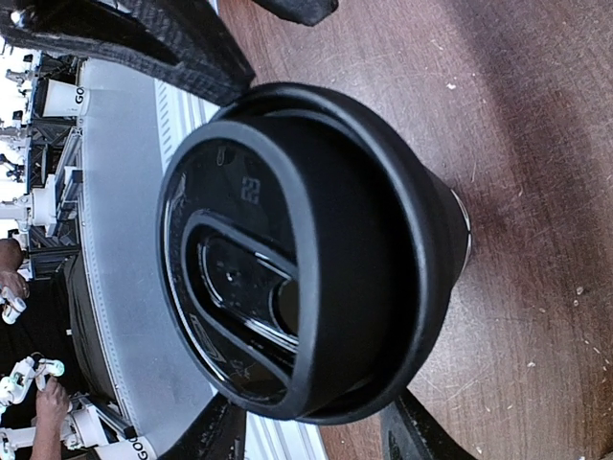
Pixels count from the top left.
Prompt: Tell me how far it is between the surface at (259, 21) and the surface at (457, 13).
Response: About 164 millimeters.

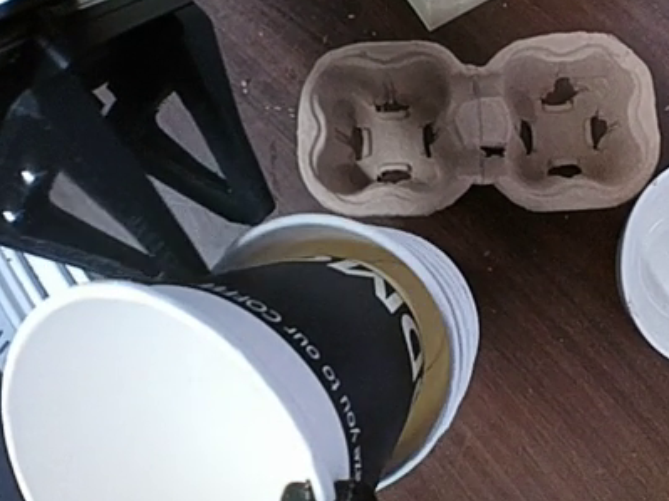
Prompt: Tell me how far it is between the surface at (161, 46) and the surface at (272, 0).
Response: About 240 millimeters.

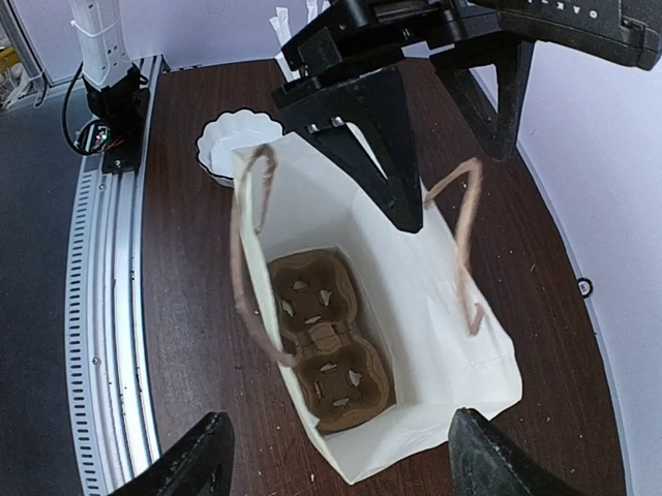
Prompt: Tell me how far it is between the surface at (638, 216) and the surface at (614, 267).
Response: About 104 millimeters.

